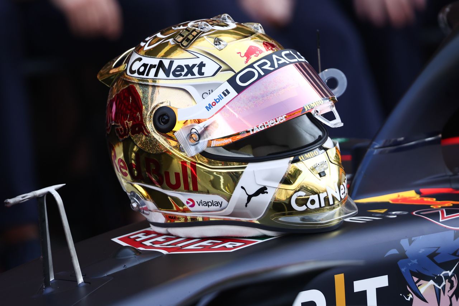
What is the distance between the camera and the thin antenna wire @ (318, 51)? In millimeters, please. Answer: around 1199mm
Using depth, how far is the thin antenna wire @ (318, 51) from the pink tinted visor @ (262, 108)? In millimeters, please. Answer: around 214mm
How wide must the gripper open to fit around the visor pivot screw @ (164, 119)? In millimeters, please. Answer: around 33mm
